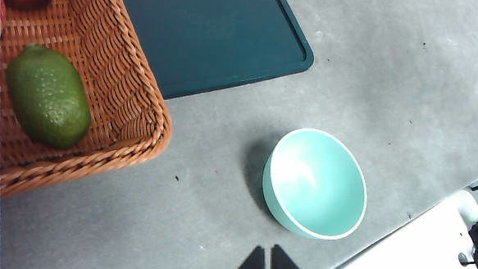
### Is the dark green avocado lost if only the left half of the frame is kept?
no

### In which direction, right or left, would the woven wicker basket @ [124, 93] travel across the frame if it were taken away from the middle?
left

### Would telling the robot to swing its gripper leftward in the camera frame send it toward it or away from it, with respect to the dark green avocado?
toward it

